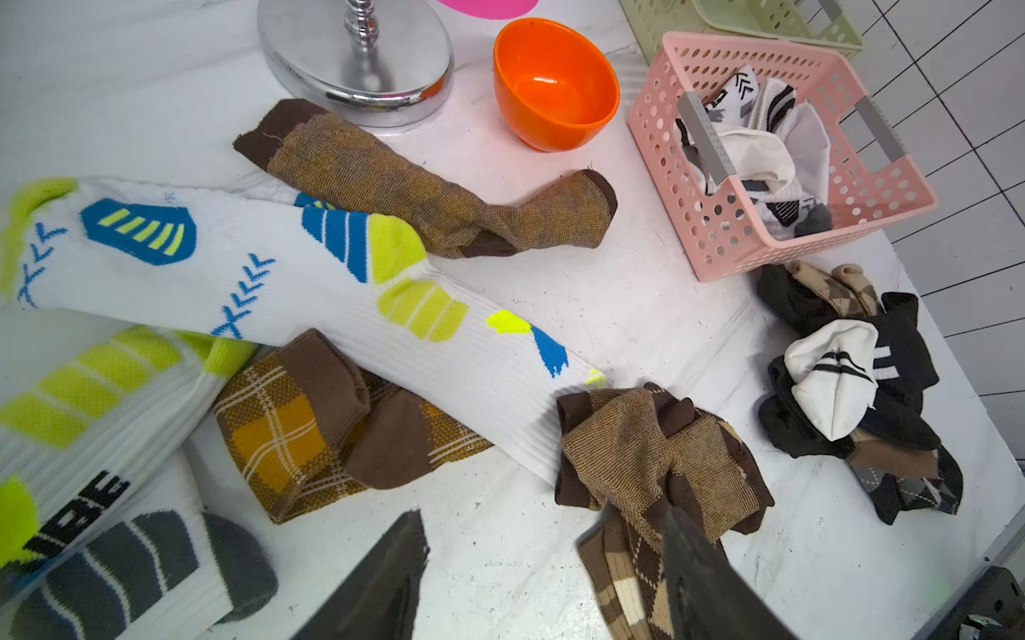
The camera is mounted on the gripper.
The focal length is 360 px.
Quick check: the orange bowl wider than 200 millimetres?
nope
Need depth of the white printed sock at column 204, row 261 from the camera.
198 millimetres
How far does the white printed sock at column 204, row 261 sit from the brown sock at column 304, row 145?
86 millimetres
